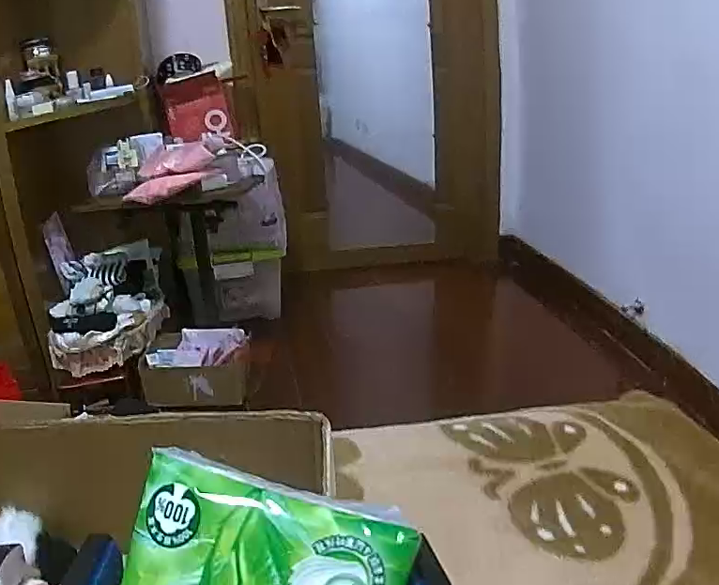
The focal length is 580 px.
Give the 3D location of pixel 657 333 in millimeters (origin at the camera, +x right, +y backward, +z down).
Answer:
(805, -1412, 75)

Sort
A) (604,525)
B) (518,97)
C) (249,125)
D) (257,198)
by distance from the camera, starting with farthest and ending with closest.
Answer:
(518,97), (249,125), (257,198), (604,525)

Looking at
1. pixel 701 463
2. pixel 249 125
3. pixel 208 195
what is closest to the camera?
pixel 701 463

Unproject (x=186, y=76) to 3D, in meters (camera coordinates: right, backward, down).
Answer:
(-0.467, -1.545, -0.640)

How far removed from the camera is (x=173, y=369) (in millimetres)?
1208

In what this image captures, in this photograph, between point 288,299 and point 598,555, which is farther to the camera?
point 288,299

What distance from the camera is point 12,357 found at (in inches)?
51.70

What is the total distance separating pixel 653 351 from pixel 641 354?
5.8cm

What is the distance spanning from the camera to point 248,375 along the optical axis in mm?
1270

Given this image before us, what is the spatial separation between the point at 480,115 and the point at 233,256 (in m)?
1.051

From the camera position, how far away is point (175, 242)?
60.78 inches

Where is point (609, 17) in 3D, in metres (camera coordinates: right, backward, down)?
(0.714, -1.379, -0.781)

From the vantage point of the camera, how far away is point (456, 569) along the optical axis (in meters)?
0.322

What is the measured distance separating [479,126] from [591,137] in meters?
0.491

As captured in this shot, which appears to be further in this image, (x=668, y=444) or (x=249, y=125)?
(x=249, y=125)

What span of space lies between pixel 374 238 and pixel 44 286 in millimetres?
1205

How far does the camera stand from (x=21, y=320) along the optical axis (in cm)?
124.1

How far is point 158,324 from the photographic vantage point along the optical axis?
4.403 ft

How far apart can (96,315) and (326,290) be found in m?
0.893

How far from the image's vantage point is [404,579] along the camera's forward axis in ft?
0.297

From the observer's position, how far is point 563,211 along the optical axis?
181.5 centimetres

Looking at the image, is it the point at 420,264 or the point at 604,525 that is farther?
the point at 420,264

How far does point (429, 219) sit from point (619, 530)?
6.069ft
